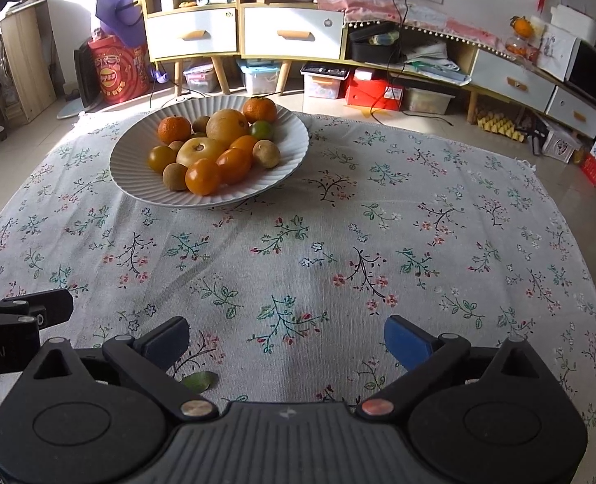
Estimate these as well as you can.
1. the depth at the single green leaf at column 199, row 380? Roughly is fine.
Approximately 0.18 m.
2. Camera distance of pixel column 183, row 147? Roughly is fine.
Close to 0.27 m.
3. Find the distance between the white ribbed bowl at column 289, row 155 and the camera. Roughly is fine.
Close to 0.29 m.
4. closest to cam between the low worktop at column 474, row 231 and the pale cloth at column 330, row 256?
The pale cloth is closest.
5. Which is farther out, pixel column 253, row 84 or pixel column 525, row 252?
Pixel column 253, row 84.
